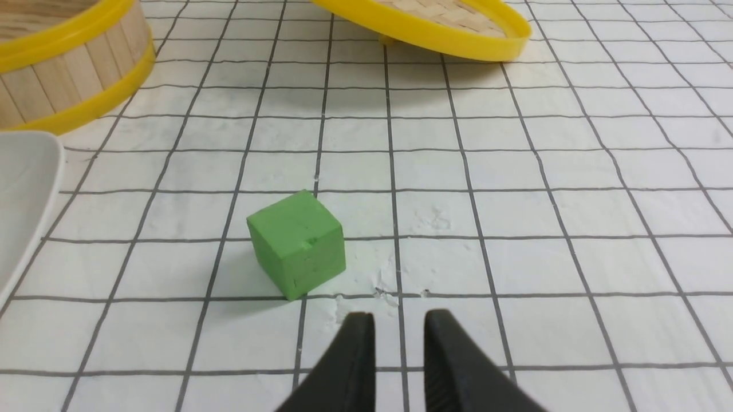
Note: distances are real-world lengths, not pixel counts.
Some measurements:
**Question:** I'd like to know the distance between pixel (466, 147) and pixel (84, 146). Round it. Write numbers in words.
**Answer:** Twenty-five centimetres.

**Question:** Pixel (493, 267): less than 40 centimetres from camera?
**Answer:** Yes.

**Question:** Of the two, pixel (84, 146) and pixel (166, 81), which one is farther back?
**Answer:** Pixel (166, 81).

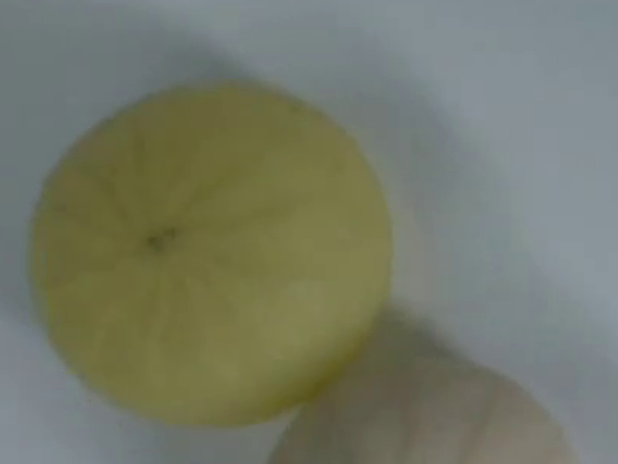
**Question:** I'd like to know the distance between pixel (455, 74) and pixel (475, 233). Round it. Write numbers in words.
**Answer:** Three centimetres.

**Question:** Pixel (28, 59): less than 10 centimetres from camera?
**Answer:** No.

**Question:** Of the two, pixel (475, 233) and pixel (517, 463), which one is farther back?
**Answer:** Pixel (475, 233).

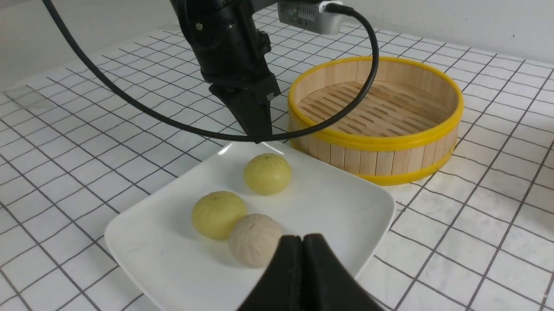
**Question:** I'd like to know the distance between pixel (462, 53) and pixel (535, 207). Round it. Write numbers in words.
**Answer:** Forty centimetres.

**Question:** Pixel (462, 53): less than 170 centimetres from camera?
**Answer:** Yes.

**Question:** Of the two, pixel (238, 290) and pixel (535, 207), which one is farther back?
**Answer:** Pixel (535, 207).

